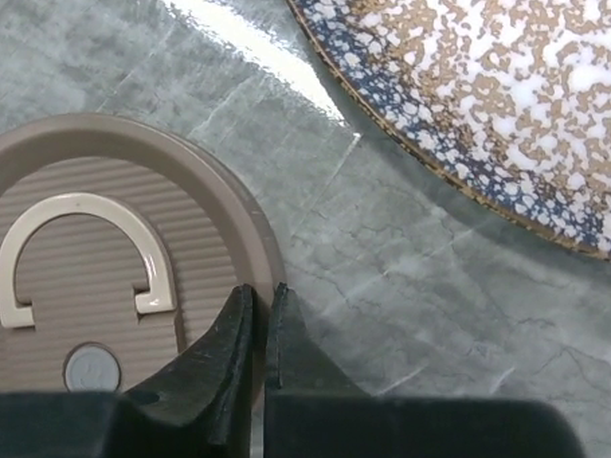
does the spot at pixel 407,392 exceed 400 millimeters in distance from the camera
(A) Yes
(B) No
B
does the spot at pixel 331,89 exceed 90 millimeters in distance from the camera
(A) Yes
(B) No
A
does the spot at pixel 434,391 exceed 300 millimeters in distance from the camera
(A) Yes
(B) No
B
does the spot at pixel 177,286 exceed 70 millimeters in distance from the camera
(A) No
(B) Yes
B
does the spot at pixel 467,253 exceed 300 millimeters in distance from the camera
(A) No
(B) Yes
A
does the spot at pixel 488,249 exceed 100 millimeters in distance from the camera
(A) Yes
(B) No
A
